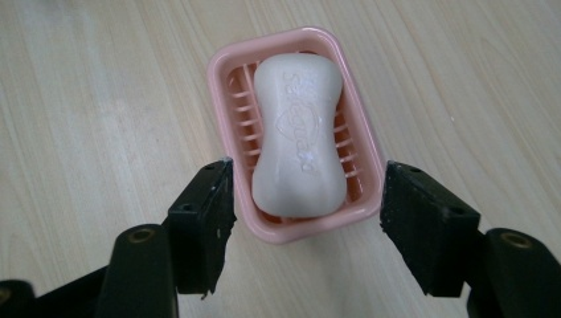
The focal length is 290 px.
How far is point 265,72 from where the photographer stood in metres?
0.161

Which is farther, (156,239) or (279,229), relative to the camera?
(279,229)

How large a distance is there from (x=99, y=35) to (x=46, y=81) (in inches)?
1.92

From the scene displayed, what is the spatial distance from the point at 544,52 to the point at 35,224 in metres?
0.379

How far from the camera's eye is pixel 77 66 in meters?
0.203

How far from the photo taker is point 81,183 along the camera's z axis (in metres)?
0.188

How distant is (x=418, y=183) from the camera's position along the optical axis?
7.8 cm

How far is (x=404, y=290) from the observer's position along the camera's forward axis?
0.184 meters

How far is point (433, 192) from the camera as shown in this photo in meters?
0.074

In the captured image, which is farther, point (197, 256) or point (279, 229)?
point (279, 229)

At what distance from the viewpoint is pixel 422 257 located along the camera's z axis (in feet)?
0.241

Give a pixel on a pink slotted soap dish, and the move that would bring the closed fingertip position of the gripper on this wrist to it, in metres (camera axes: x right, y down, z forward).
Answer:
(221, 73), offset (-0.044, -0.057, 0.059)

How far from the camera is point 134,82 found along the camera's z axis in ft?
0.662

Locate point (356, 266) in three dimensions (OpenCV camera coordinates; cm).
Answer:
(4.9, 7.0, 18.5)

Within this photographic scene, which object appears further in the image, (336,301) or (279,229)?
(336,301)

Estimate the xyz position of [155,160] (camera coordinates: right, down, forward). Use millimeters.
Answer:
(-83, 2, 192)

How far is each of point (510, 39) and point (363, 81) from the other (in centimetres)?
12.2

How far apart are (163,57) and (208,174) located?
156mm
